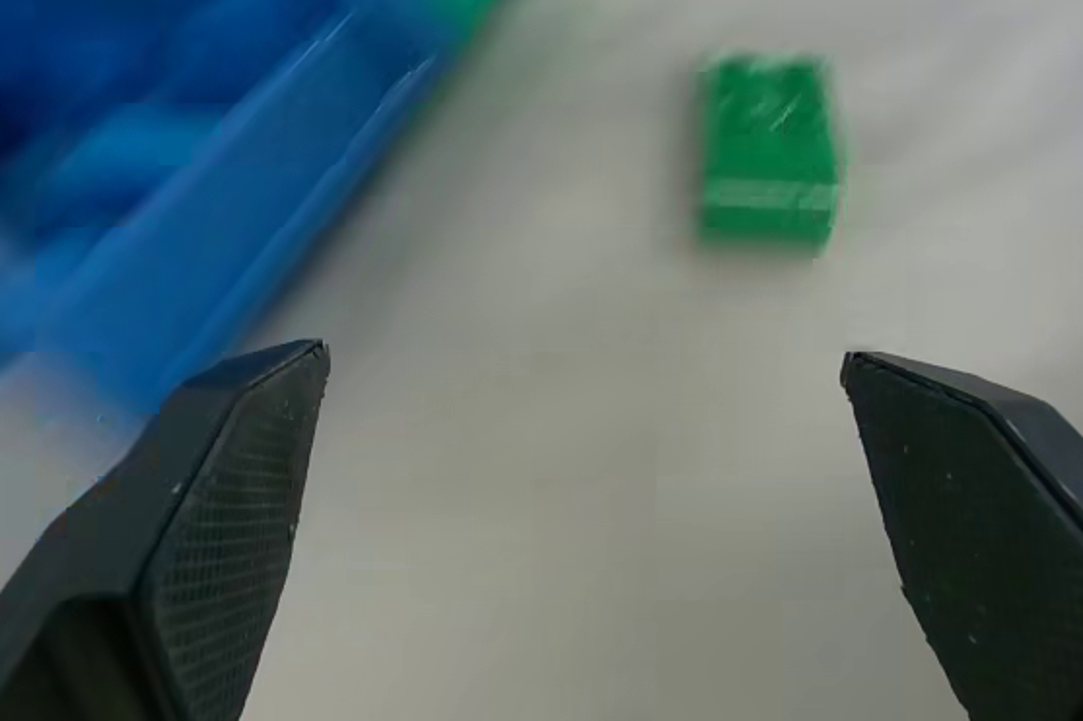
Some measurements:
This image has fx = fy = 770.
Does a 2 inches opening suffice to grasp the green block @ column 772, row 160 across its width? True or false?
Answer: True
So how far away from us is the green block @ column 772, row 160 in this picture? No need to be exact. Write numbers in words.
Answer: Seven inches
